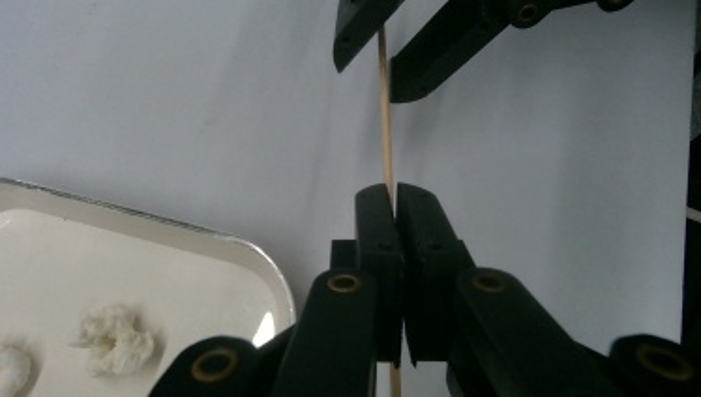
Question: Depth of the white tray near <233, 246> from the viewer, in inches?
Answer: 5.6

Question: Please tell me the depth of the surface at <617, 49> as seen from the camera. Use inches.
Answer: 6.7

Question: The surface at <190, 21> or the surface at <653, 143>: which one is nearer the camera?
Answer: surface at <653, 143>

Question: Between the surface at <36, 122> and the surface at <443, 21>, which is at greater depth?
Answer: surface at <36, 122>

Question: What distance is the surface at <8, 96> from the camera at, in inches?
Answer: 7.2

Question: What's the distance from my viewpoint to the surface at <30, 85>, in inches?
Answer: 7.2

